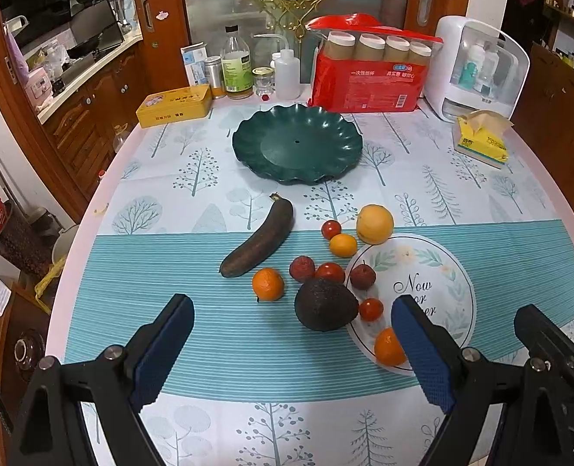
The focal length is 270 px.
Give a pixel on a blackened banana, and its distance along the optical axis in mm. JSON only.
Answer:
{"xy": [258, 240], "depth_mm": 330}

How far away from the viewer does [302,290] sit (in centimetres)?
27.4

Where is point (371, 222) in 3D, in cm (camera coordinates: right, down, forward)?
(10.8, -1.3, 32.9)

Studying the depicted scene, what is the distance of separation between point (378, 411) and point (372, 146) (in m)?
0.45

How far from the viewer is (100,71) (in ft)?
3.60

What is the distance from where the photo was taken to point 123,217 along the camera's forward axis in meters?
0.39

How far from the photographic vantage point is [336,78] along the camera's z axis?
467 mm

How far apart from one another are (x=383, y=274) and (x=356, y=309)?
0.261 feet

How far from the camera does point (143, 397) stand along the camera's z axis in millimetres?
63

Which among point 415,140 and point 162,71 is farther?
point 162,71

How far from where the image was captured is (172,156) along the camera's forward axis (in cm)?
48.0

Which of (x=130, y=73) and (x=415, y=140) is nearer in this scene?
(x=415, y=140)

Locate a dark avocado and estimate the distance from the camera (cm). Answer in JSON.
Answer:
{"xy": [326, 305], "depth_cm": 26.2}

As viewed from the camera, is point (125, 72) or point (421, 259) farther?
point (125, 72)

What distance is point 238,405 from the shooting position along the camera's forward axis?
243 millimetres

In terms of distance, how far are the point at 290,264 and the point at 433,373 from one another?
25.7 cm

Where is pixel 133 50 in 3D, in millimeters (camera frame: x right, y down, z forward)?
(-1167, -1365, 1412)

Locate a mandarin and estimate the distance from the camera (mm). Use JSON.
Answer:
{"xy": [268, 284], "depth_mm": 293}

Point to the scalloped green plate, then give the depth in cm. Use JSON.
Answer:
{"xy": [248, 140], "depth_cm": 47.9}

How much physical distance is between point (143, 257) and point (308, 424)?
0.31 m

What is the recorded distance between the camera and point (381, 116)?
0.56 meters
